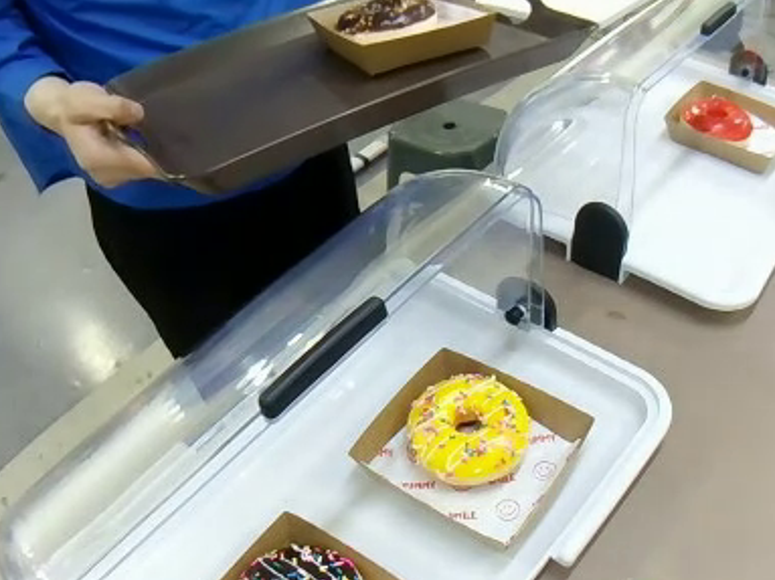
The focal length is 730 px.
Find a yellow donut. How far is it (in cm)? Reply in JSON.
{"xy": [468, 423], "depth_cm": 55.7}
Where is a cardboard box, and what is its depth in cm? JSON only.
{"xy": [735, 152], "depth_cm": 75.1}
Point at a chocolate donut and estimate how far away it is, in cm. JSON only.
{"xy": [393, 11], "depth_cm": 60.5}
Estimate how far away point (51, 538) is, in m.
0.377
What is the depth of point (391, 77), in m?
0.566
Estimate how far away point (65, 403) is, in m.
1.678
